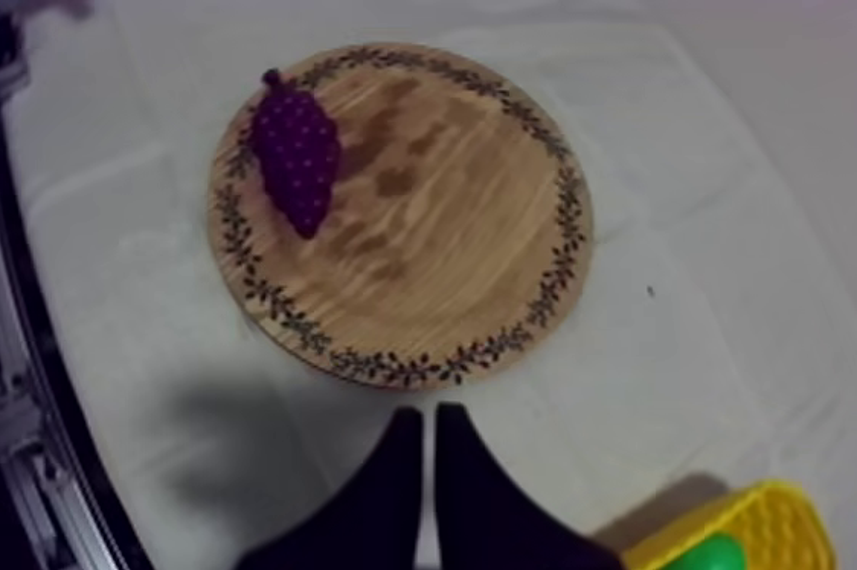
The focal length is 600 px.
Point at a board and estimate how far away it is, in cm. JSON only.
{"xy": [427, 229], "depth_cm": 45.3}
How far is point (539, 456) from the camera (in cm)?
41.5
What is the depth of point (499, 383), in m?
0.426
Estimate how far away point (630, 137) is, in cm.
53.5
